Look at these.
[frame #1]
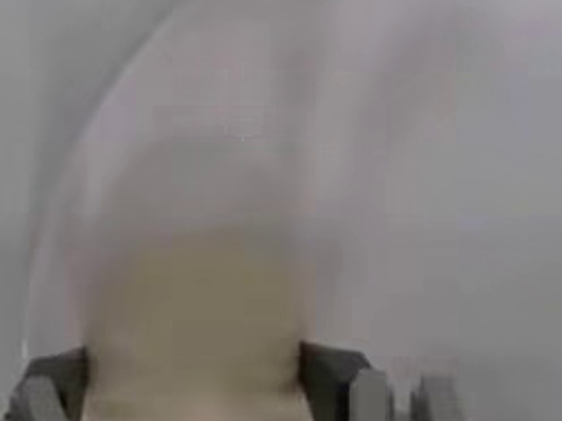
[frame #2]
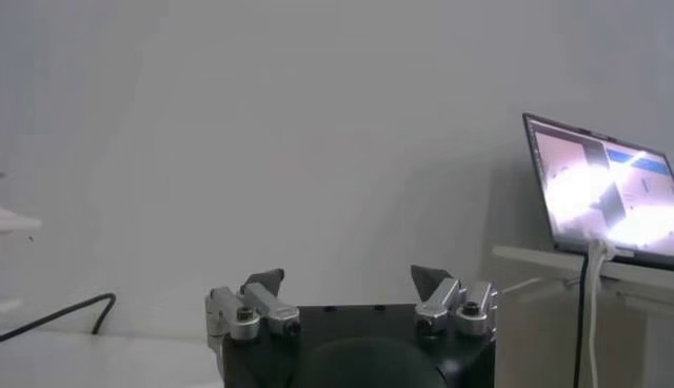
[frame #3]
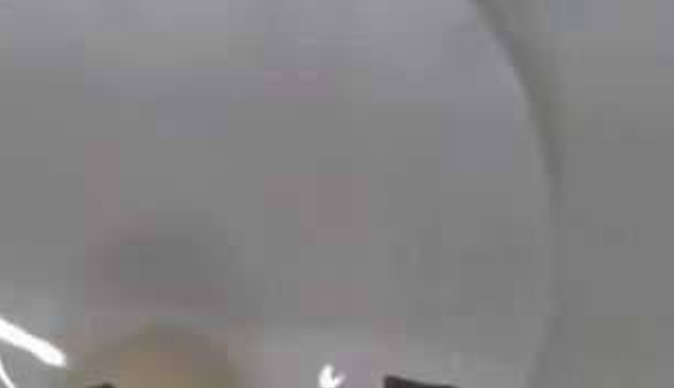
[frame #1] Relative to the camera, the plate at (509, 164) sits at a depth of 0.264 m.
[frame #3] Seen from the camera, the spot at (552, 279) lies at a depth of 0.323 m.
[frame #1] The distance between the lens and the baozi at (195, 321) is 0.251 m.
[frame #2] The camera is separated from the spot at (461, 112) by 0.686 m.
